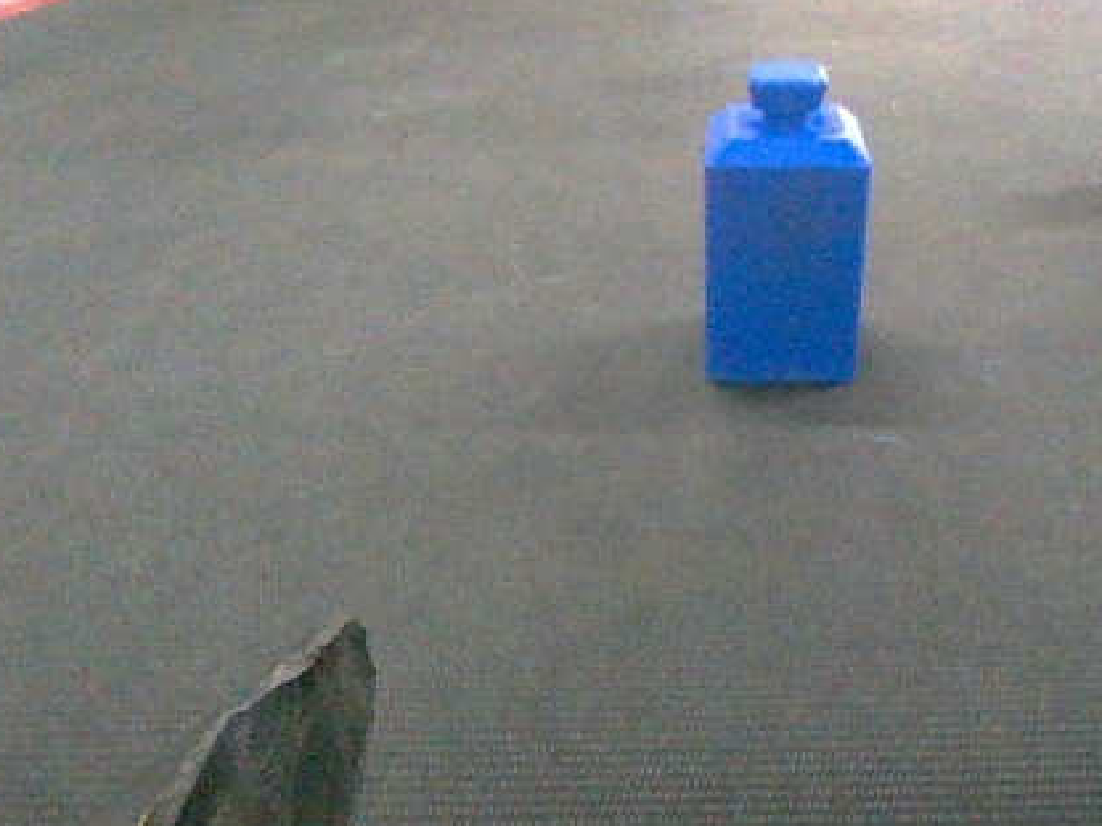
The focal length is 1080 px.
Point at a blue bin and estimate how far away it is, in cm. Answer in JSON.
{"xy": [785, 154], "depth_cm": 29.3}
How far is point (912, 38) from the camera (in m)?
0.747
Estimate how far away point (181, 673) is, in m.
0.230
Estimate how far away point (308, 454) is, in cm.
29.8
